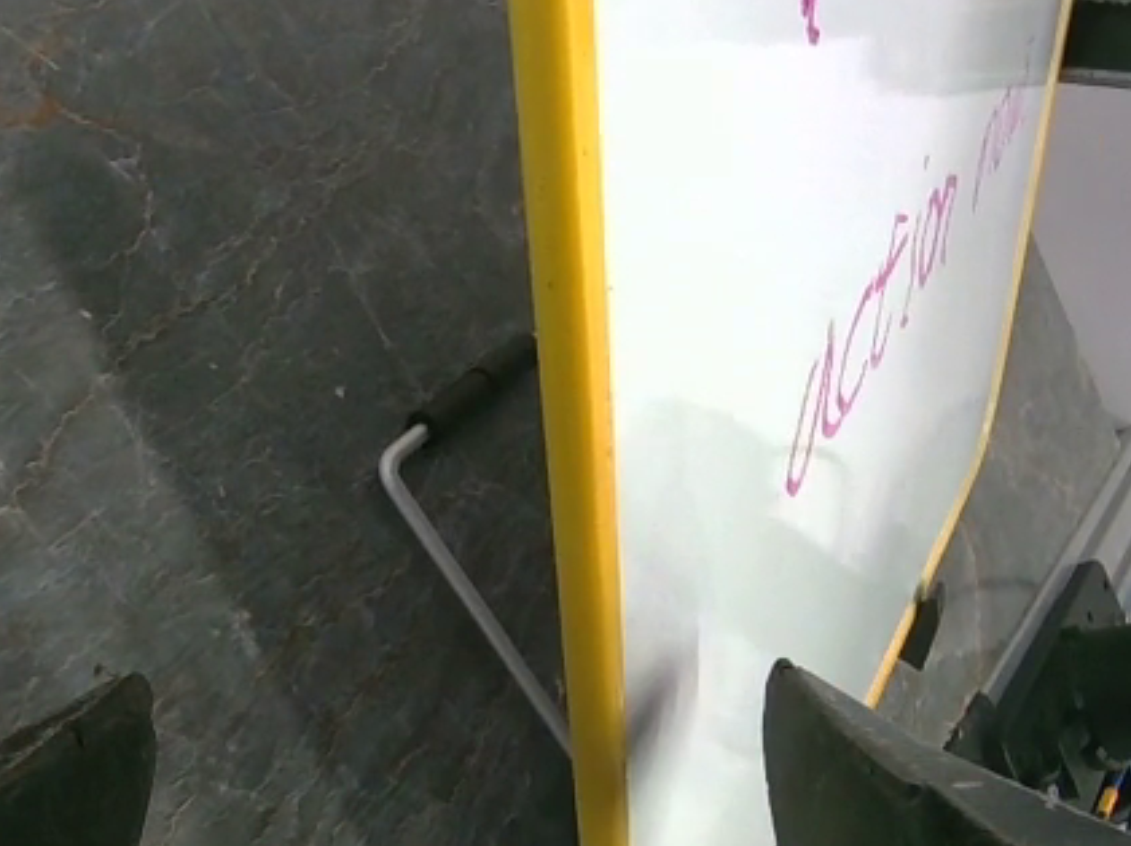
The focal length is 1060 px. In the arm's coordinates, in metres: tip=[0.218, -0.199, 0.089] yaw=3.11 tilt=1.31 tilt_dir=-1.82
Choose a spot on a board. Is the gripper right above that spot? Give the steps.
Board: pixel (785, 119)
Spot straight below the gripper: (454, 704)
Offset right in the picture ~ 0.014 m
Offset up in the picture ~ 0.071 m
Picture right, in the arm's axes = (cos(yaw), sin(yaw)) = (cos(3.11), sin(3.11)) = (-1.000, 0.032)
Picture up, in the arm's axes = (-sin(yaw), cos(yaw)) = (-0.032, -1.000)
Move = offset right * picture right + offset up * picture up = 0.014 * (-1.000, 0.032) + 0.071 * (-0.032, -1.000) = (-0.016, -0.071) m
Target = tip + move = (0.218, -0.199) + (-0.016, -0.071) = (0.202, -0.270) m
Length of the move = sqrt((-0.016)**2 + (-0.071)**2) = 0.073 m
Lined up (within 0.02 m)? 0.073 >= 0.02, so no
